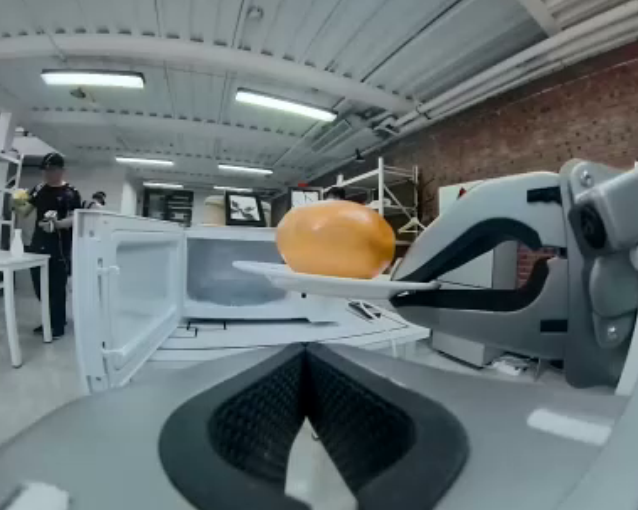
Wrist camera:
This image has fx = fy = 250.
point (443, 37) depth (from camera) (centimeters): 172
proximity winner point (531, 85) vs point (93, 140): point (531, 85)
nearer to lens (point (209, 175) / point (377, 241)): point (377, 241)
distance from camera to point (425, 47) (centimeters): 190
real distance point (93, 140) to point (377, 241) (centimeters): 526
point (453, 238) camera range (centimeters): 13
range point (425, 47) to point (209, 175) (centimeters): 414
